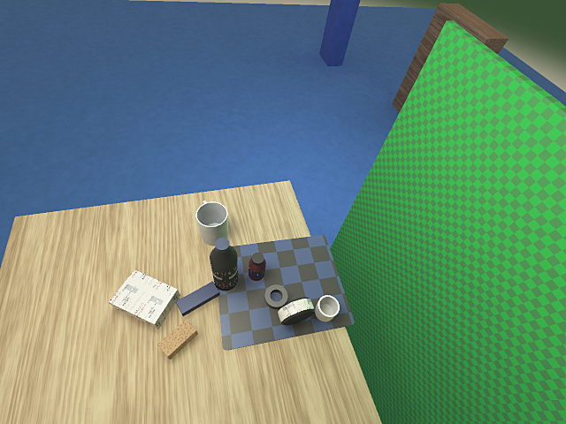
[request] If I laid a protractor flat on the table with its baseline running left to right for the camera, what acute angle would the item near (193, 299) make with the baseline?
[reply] 35 degrees
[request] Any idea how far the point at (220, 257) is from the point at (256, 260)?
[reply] 110 mm
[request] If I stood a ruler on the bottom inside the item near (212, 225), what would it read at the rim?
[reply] 97 mm
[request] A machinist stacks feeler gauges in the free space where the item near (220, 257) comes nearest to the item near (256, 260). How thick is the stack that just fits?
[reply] 29 mm
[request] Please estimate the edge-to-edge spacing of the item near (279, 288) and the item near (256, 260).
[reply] 34 mm
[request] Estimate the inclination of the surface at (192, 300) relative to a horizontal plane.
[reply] 1 degree
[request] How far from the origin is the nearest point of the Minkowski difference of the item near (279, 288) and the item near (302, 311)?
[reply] 12 mm
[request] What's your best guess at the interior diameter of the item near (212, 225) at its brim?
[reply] 76 mm
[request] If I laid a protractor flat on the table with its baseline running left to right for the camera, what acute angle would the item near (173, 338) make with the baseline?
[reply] 47 degrees
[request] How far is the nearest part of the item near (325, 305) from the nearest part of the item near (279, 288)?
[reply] 74 mm
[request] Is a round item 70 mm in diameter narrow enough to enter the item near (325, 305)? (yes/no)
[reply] No
